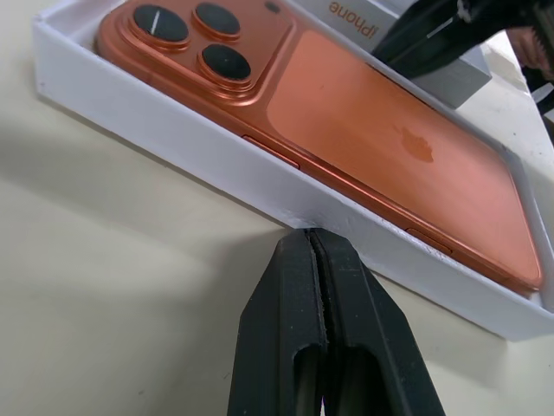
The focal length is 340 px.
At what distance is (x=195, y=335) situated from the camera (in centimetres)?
8.1

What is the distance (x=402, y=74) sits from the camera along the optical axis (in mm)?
172

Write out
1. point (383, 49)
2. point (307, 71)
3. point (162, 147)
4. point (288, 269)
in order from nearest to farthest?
point (288, 269)
point (162, 147)
point (307, 71)
point (383, 49)

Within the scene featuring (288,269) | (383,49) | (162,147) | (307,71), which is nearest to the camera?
(288,269)

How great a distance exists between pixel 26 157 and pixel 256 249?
0.063 metres

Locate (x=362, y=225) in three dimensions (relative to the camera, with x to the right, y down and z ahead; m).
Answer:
(0.023, 0.004, 0.094)

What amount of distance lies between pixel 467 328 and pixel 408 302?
26mm

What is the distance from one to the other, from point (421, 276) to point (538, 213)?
0.084 m

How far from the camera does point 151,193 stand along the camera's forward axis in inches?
3.64

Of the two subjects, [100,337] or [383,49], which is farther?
[383,49]

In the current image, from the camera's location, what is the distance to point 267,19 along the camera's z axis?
0.408 ft

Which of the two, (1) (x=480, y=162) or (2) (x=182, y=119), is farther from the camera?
(1) (x=480, y=162)

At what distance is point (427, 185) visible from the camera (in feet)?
0.367

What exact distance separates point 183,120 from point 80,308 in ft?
0.161

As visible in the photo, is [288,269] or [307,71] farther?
[307,71]

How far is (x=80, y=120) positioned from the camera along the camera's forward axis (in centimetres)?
9.2

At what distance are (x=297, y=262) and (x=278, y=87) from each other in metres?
0.057

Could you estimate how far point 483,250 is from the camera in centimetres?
10.7

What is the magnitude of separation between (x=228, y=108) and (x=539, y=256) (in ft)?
0.409

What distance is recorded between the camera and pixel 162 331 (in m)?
0.078

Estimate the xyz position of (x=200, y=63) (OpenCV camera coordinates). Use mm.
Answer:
(-20, -37, 87)

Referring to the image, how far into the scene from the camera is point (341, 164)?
96mm

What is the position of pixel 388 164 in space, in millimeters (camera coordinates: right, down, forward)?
(35, -14, 108)
